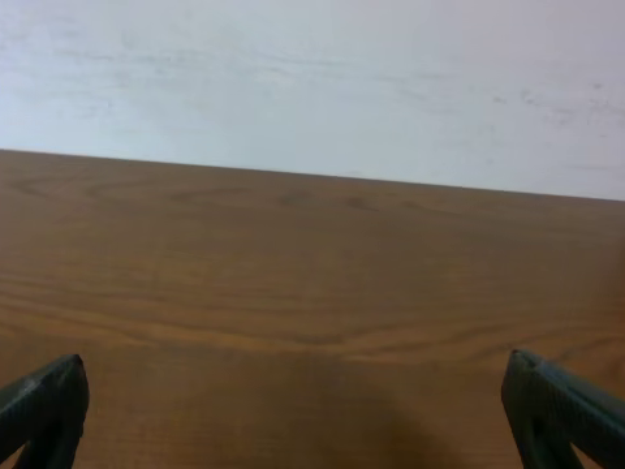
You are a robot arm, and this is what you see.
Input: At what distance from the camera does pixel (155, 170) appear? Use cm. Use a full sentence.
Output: From where the picture was taken, pixel (155, 170) is about 57.9 centimetres away.
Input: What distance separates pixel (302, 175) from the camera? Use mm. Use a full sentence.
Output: In this image, the depth of pixel (302, 175) is roughly 615 millimetres.
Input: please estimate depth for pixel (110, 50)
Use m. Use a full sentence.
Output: The distance from the camera to pixel (110, 50) is 0.530 metres.
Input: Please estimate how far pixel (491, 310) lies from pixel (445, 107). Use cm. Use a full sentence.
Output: Pixel (491, 310) and pixel (445, 107) are 30.5 centimetres apart.
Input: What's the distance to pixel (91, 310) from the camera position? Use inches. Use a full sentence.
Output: The camera is separated from pixel (91, 310) by 13.2 inches.
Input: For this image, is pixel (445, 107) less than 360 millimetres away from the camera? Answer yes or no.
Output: No.
